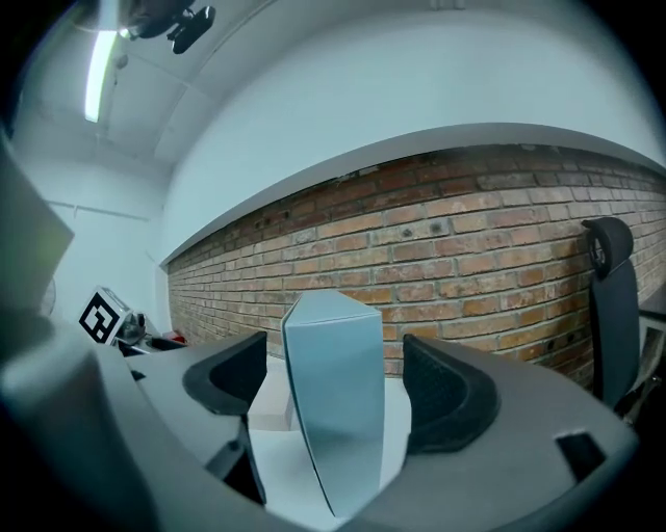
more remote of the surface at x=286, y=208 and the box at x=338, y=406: surface at x=286, y=208
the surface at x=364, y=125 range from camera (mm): 353
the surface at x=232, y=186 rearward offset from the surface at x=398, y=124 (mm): 298
